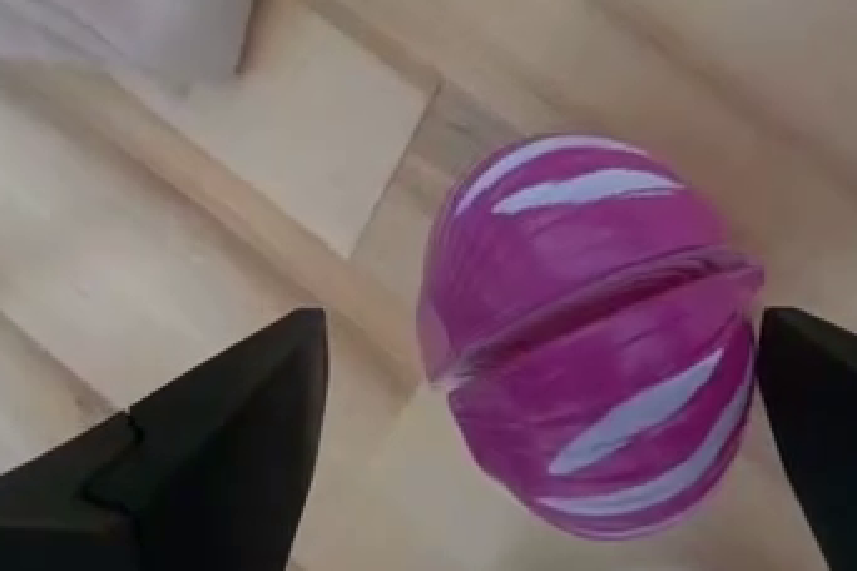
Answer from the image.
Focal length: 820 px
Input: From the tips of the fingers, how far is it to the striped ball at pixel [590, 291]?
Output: 2.2 centimeters away.
